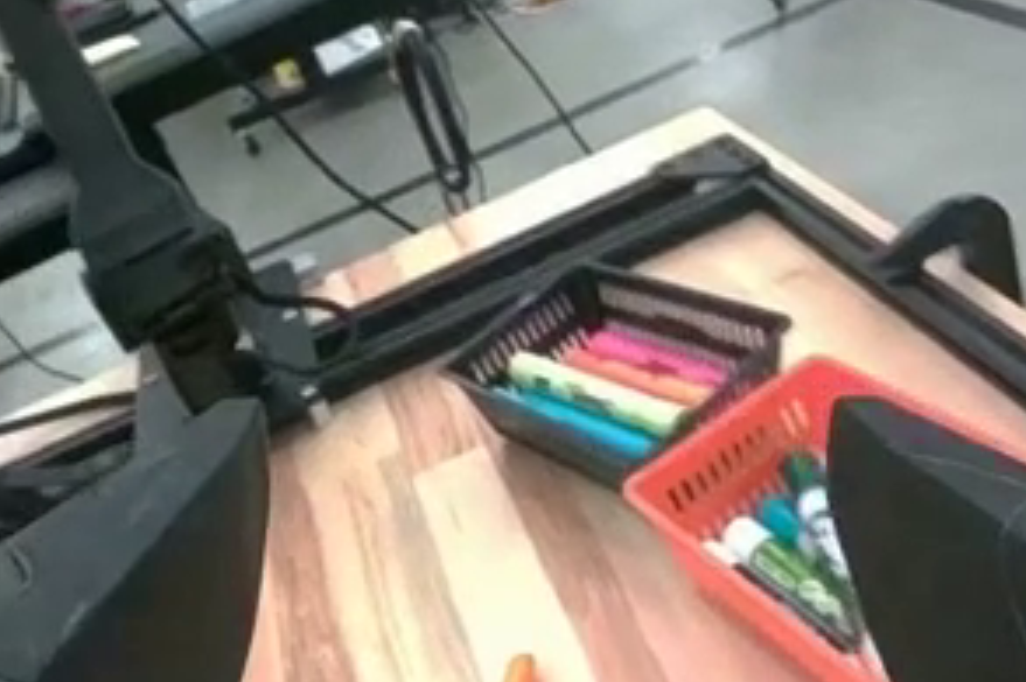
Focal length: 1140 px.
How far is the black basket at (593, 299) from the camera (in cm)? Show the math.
Real span: about 12.9 cm
Opposite edges: (508, 440), (709, 294)
Apparent span = sqrt((709 - 508)^2 + (440 - 294)^2) = 248 px
Distance = focal length * real span / apparent span = 1140 * 12.9 / 248 = 59.3 cm
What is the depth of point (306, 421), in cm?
70.6
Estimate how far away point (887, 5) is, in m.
3.150
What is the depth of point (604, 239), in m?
0.744
